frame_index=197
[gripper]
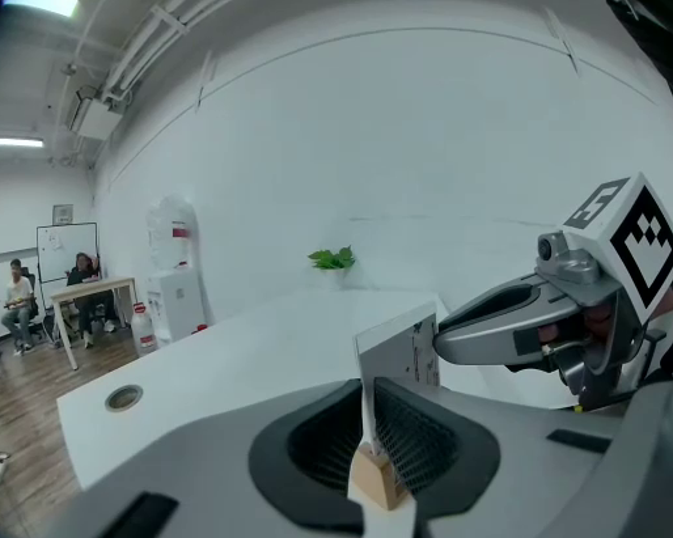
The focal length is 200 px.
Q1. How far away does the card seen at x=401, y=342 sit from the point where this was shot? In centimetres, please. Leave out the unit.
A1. 12.5

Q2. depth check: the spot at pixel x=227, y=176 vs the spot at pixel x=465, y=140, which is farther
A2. spot at pixel x=227, y=176

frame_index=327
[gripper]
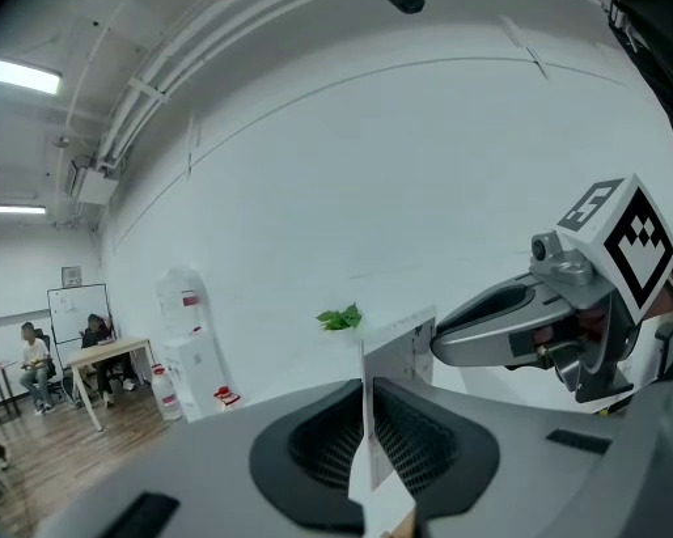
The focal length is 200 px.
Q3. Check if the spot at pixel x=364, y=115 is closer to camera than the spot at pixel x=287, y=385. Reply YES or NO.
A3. NO

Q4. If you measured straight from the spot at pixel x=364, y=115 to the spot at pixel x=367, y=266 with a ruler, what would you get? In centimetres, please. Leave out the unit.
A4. 71.6

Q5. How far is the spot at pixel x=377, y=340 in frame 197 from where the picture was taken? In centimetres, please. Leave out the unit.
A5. 11.7

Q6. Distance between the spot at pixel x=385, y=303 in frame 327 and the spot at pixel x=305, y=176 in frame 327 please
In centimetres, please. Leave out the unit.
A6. 70.2

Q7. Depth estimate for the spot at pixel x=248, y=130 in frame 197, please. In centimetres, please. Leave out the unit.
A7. 94.7

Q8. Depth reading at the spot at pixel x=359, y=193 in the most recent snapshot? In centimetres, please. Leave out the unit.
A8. 83.6

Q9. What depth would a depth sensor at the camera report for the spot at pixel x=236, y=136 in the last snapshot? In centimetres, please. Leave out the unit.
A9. 108.6

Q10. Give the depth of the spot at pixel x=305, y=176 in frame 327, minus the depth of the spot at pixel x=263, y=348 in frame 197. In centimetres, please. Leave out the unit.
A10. 56.4

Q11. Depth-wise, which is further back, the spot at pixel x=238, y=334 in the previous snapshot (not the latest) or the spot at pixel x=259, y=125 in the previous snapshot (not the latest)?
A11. spot at pixel x=259, y=125 in the previous snapshot (not the latest)

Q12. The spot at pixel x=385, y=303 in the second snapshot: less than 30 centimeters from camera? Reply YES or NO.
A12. NO

